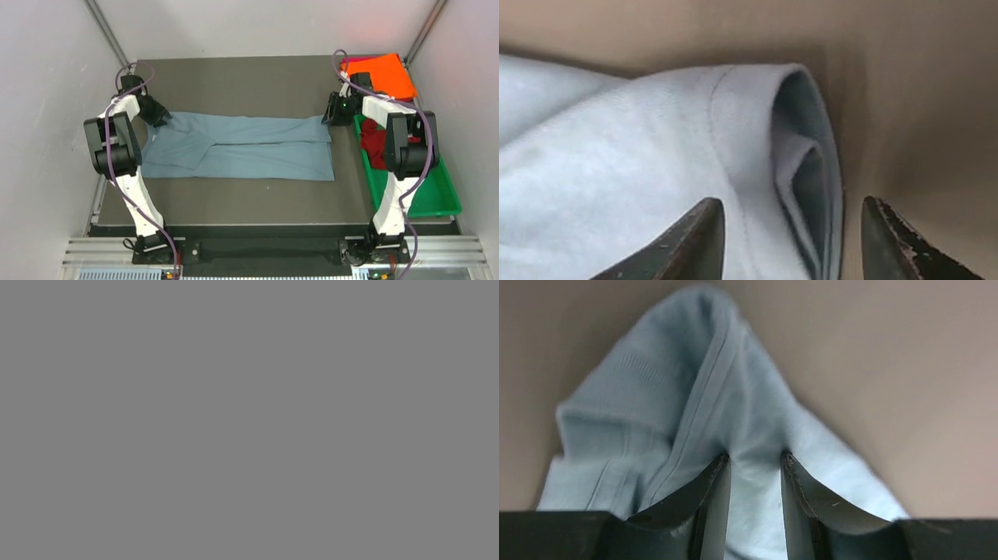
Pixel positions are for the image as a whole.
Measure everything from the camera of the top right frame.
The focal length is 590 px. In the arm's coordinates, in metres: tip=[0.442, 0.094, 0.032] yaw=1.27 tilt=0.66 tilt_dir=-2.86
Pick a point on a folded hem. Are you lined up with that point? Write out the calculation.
Folded hem: pixel (804, 158)
Going straight down, the gripper lands at: (794, 207)
Offset right in the image ≈ 0.001 m
Offset up in the image ≈ 0.013 m
Image right, in the arm's axes = (cos(yaw), sin(yaw)) = (cos(1.27), sin(1.27)) = (0.296, 0.955)
Image up, in the arm's axes = (-sin(yaw), cos(yaw)) = (-0.955, 0.296)
Move = offset right × image right + offset up × image up = 0.001 × (0.296, 0.955) + 0.013 × (-0.955, 0.296) = (-0.012, 0.005) m
Target = tip + move = (0.442, 0.094) + (-0.012, 0.005) = (0.430, 0.099) m
Distance to move = √((-0.012)² + 0.005²) = 0.013 m
Lined up (within 0.02 m)? 0.013 < 0.02, so yes
